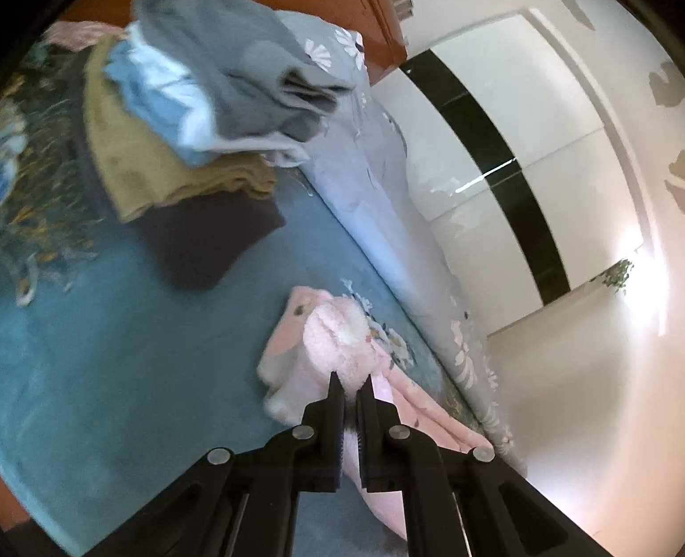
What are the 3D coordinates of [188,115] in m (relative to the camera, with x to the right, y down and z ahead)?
(-0.106, -0.117, 0.145)

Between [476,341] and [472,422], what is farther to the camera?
[476,341]

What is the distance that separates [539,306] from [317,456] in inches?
89.34

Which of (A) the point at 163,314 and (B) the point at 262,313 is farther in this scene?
(B) the point at 262,313

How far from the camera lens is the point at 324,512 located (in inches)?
7.97

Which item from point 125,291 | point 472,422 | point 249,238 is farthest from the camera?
point 472,422

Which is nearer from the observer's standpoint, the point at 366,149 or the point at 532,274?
the point at 366,149

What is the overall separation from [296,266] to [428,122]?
164.1 centimetres

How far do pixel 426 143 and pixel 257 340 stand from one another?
1745mm

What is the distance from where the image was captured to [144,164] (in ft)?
0.510

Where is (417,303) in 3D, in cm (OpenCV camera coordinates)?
(18.4, 6.0, 65.5)

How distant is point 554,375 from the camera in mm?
2079

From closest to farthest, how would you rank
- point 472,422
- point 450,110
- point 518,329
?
point 472,422 → point 450,110 → point 518,329

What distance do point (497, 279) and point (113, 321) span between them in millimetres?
2083

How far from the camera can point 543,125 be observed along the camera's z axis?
1.274m

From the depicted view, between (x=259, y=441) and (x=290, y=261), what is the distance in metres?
0.253

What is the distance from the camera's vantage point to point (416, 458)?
0.059 metres

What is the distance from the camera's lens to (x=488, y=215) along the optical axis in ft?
5.394

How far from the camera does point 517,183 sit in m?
1.499

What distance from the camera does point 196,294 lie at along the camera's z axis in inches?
9.12

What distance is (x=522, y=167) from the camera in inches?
56.96

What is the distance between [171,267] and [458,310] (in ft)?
3.521

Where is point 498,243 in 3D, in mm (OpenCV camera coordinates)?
(1085, -268, 1691)
